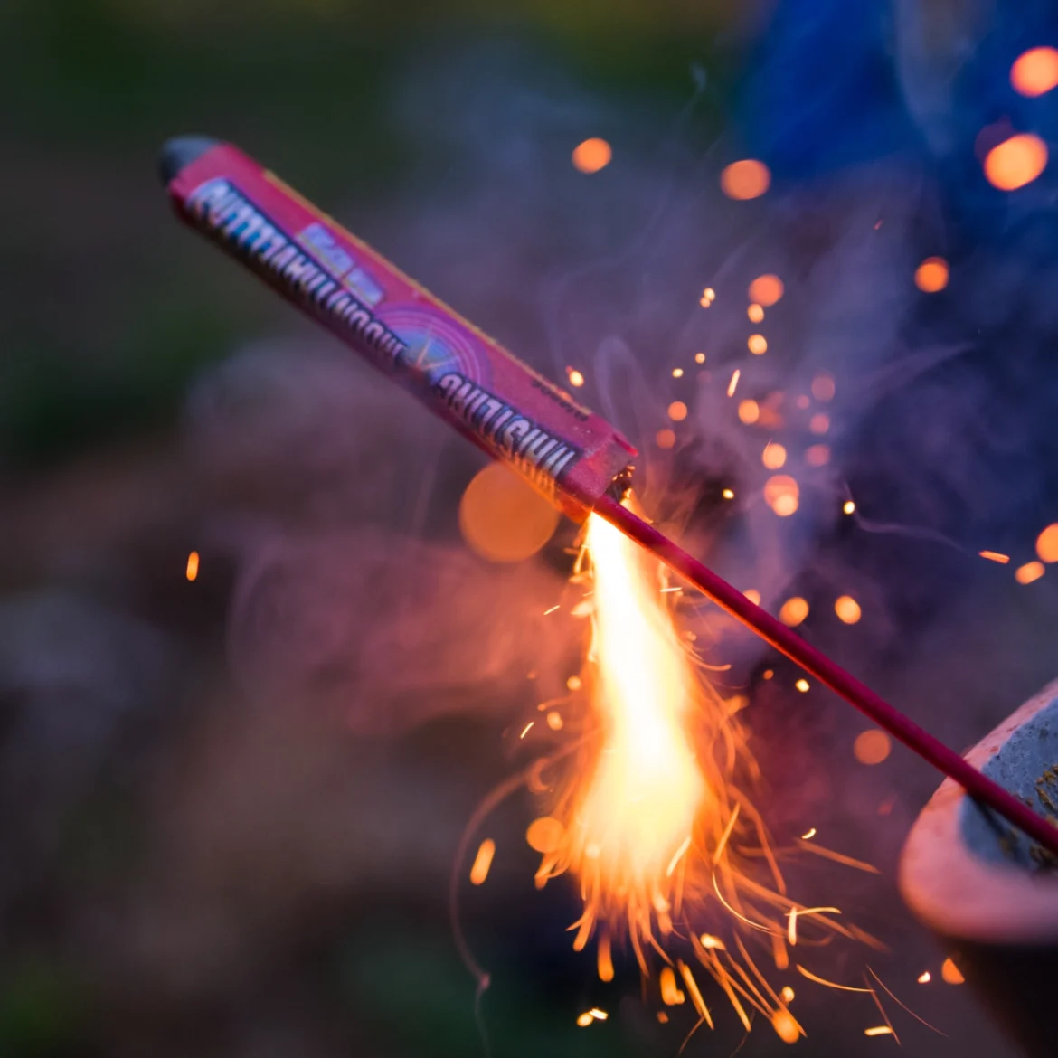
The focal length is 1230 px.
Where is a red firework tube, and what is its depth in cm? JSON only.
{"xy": [396, 324], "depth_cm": 23.1}
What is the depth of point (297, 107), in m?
0.288
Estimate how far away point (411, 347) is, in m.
0.229
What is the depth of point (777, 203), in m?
0.277
